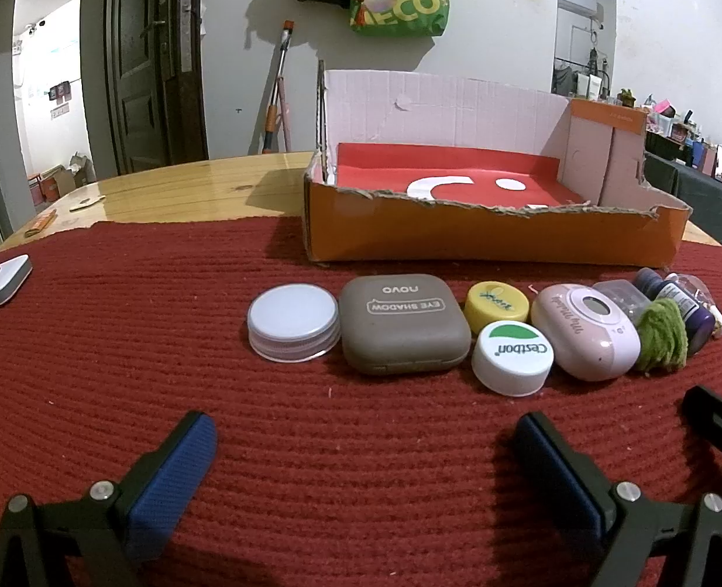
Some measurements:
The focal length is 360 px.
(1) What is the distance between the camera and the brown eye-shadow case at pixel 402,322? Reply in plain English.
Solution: The scene depth at the brown eye-shadow case at pixel 402,322 is 0.129 metres.
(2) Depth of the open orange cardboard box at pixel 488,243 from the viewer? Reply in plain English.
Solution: The camera sees the open orange cardboard box at pixel 488,243 at a depth of 0.184 metres.
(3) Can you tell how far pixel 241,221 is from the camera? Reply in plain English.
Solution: Along the camera's viewing axis, pixel 241,221 is 0.254 metres out.
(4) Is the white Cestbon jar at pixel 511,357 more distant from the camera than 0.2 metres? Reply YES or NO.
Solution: NO
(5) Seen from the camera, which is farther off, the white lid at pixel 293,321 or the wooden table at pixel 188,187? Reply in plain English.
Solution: Between the white lid at pixel 293,321 and the wooden table at pixel 188,187, the object deeper in the scene is the wooden table.
